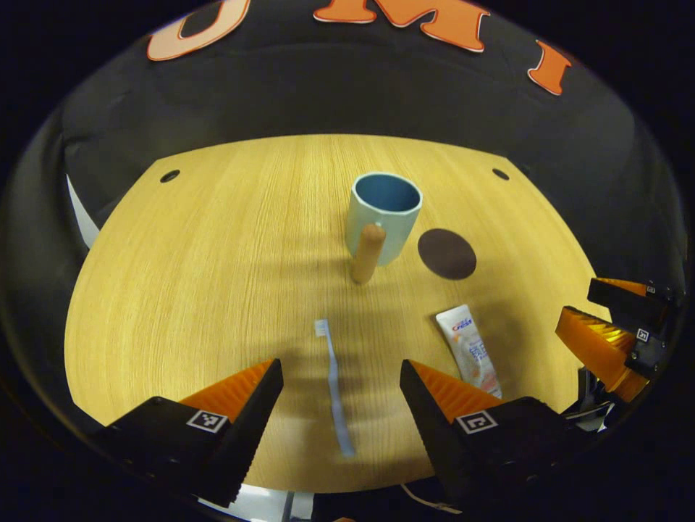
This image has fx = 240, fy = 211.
What's the range from the camera to the pale blue cup seen at (384,216) in meters? Round it. -> About 0.20 meters.
Looking at this photo, what's the depth of the white toothpaste tube seen at (470,351) in meters? Round it. -> About 0.19 meters.
Which is the more faraway one, the dark round coaster seen at (447,254) or the light blue toothbrush seen at (333,386)? -> The dark round coaster.
